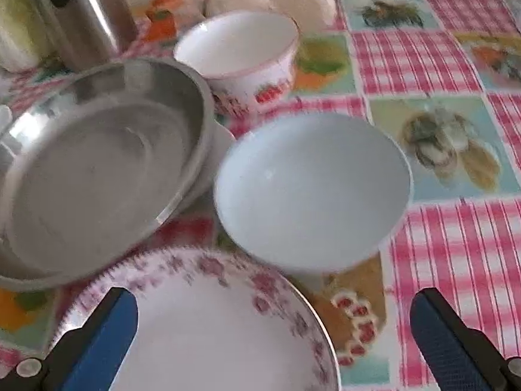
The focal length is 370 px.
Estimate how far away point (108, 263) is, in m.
0.19
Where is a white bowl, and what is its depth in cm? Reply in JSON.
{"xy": [310, 191], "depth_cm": 23.9}
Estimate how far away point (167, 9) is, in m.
0.42
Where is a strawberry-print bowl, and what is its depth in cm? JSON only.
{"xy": [244, 51], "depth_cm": 35.6}
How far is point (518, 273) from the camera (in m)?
0.20
